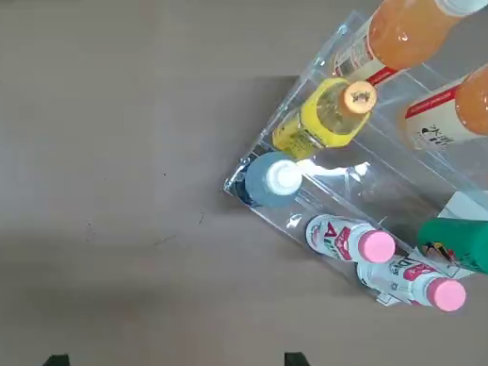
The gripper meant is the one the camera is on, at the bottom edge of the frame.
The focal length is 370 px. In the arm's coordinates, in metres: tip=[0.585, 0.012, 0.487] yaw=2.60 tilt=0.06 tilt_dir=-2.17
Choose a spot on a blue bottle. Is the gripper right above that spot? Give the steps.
Blue bottle: at (269, 183)
Where the gripper would land: (196, 244)
Error right in the picture ≈ 0.086 m
Error up in the picture ≈ 0.089 m
Picture right, in the arm's axes = (cos(yaw), sin(yaw)) = (cos(2.60), sin(2.60)) = (-0.857, 0.516)
Picture up, in the arm's axes = (-sin(yaw), cos(yaw)) = (-0.516, -0.857)
Move = error right × picture right + error up × picture up = 0.086 × (-0.857, 0.516) + 0.089 × (-0.516, -0.857) = (-0.120, -0.032) m
Goal = tip + move = (0.585, 0.012) + (-0.120, -0.032) = (0.465, -0.020) m
Length of the move = √((-0.120)² + (-0.032)²) = 0.124 m
Lined up (within 0.02 m)? 0.124 ≥ 0.02, so no
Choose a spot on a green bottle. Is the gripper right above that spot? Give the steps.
Green bottle: at (468, 244)
Where the gripper would land: (196, 244)
Error right in the picture ≈ 0.332 m
Error up in the picture ≈ 0.015 m
Picture right, in the arm's axes = (cos(yaw), sin(yaw)) = (cos(2.60), sin(2.60)) = (-0.857, 0.516)
Picture up, in the arm's axes = (-sin(yaw), cos(yaw)) = (-0.516, -0.857)
Move = error right × picture right + error up × picture up = 0.332 × (-0.857, 0.516) + 0.015 × (-0.516, -0.857) = (-0.292, 0.158) m
Goal = tip + move = (0.585, 0.012) + (-0.292, 0.158) = (0.293, 0.170) m
Length of the move = √((-0.292)² + 0.158²) = 0.332 m
Lined up (within 0.02 m)? 0.332 ≥ 0.02, so no
